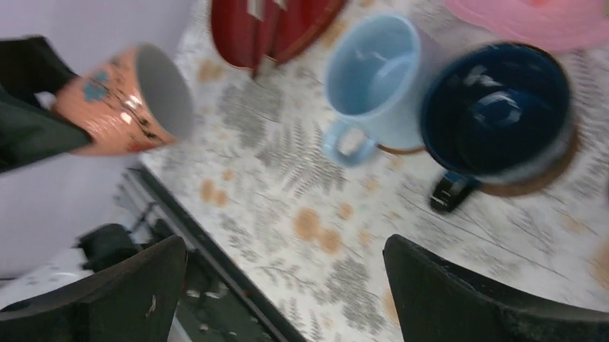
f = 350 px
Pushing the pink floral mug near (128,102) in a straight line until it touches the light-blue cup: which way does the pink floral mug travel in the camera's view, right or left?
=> Right.
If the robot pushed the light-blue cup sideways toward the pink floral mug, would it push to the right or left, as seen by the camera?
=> Left.
